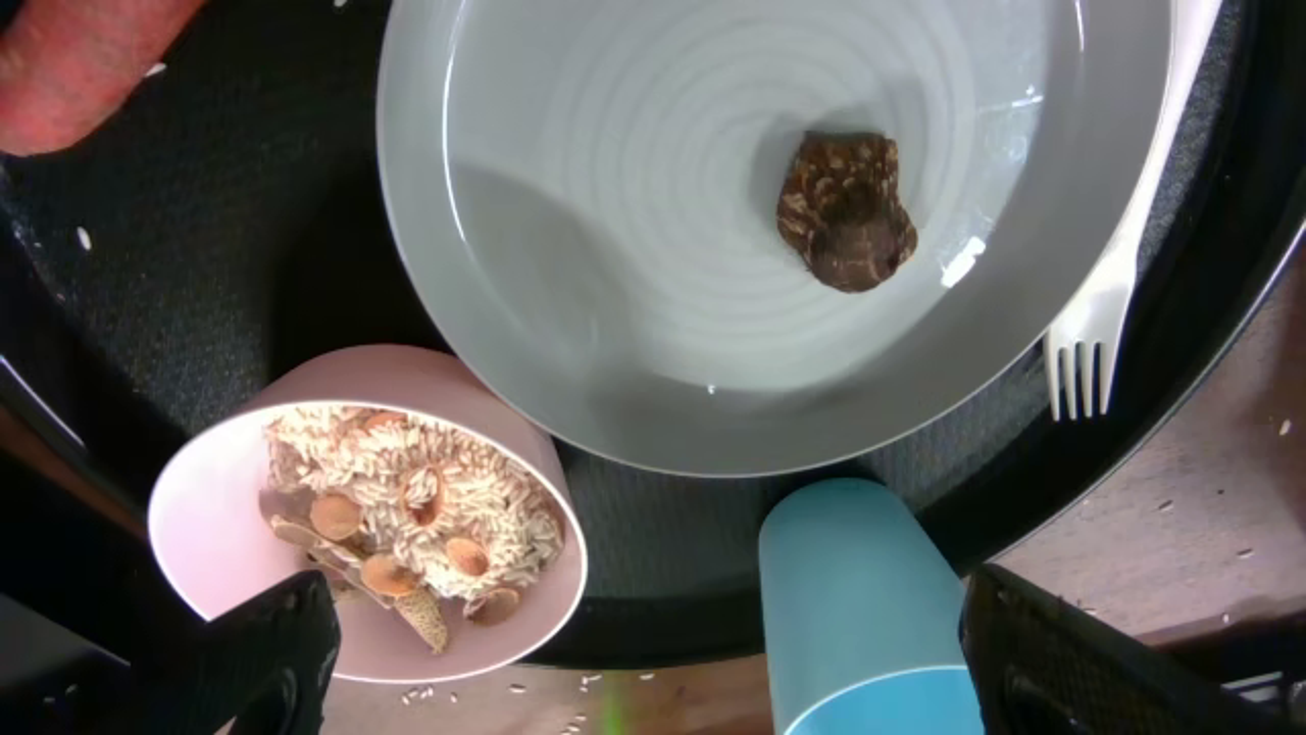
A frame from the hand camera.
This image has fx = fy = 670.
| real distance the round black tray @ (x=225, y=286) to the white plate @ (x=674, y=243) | 12.7cm. |
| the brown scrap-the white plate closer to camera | The brown scrap. |
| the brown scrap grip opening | 3.0cm. |
